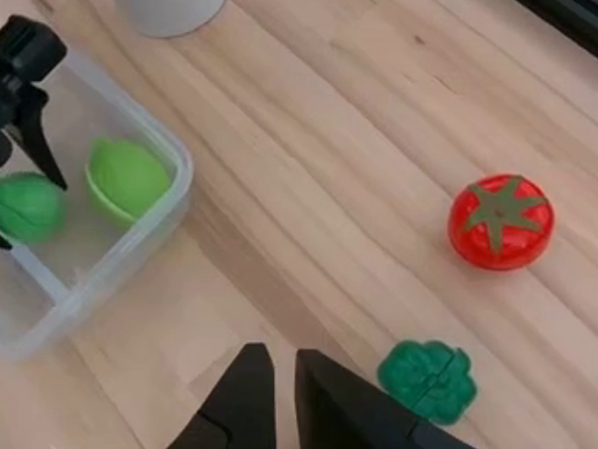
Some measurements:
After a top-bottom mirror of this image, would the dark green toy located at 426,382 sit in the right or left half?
Right.

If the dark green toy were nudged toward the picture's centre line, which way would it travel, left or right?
Left.

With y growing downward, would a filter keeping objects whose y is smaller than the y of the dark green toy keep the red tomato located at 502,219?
Yes.

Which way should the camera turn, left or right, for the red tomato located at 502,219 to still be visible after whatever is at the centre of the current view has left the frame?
Right.

